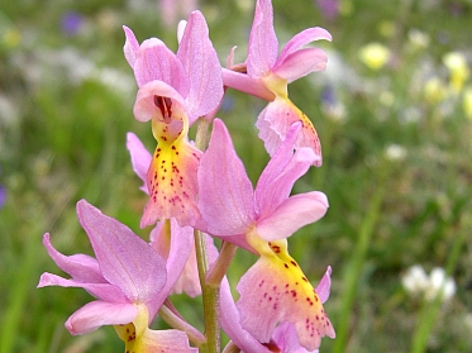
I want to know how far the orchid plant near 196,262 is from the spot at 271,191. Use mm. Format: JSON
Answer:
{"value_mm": 18}
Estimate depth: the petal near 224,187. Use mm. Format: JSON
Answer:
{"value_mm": 137}
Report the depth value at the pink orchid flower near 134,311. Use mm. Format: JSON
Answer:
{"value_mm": 142}
